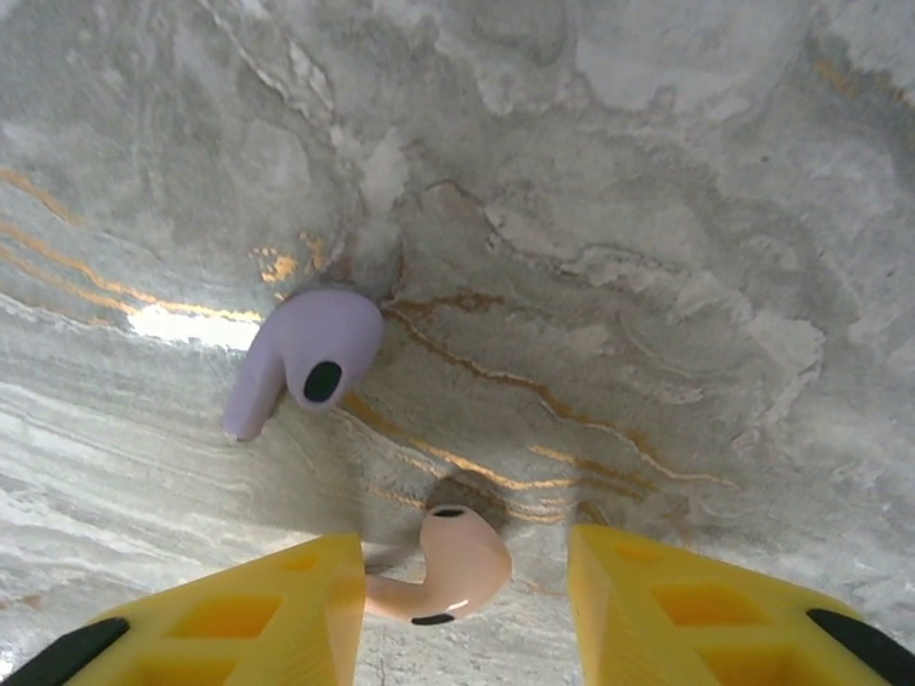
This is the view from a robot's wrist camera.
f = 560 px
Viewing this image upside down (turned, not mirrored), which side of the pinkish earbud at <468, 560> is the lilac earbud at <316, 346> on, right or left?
Right
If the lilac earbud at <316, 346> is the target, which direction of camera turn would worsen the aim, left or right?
Right
